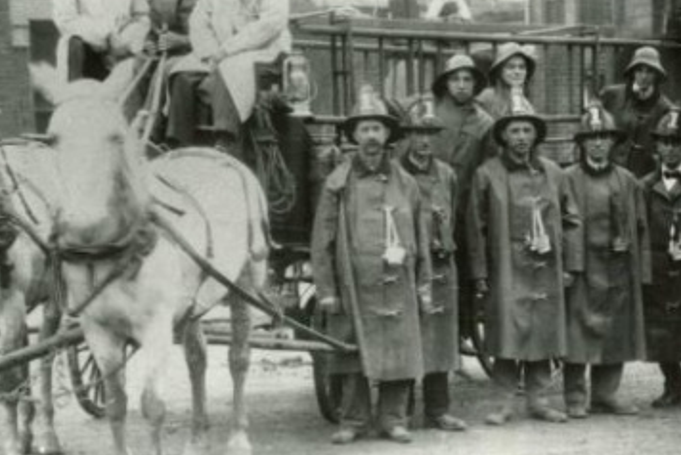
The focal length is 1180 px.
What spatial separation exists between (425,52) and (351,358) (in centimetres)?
337

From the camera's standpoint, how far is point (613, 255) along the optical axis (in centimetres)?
830

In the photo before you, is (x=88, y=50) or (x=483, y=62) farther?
(x=483, y=62)

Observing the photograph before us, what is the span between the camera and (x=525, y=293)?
802 centimetres

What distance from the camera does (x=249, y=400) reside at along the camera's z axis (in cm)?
907

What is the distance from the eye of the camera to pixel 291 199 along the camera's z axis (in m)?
7.91

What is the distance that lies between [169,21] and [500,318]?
3020 mm

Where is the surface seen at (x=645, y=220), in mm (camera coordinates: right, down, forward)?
(2103, -49, 8402)

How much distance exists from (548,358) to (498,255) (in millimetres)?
761

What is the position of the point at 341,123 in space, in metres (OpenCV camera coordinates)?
(0.00, -0.67, 7.65)

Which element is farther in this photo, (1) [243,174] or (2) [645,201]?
(2) [645,201]

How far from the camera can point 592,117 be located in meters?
8.36

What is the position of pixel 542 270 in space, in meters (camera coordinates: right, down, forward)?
(1.34, 0.29, 8.05)

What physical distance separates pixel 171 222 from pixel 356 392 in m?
2.29

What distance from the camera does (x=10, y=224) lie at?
20.0ft

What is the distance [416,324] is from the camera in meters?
7.44

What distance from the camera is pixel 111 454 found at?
715 cm

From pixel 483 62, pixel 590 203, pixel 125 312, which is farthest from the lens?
pixel 483 62

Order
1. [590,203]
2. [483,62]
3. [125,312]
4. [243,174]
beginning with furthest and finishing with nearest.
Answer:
1. [483,62]
2. [590,203]
3. [243,174]
4. [125,312]

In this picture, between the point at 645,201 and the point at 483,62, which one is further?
the point at 483,62

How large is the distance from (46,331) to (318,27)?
283 centimetres

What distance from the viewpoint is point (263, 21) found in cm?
738

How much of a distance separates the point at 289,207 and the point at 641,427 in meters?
2.69
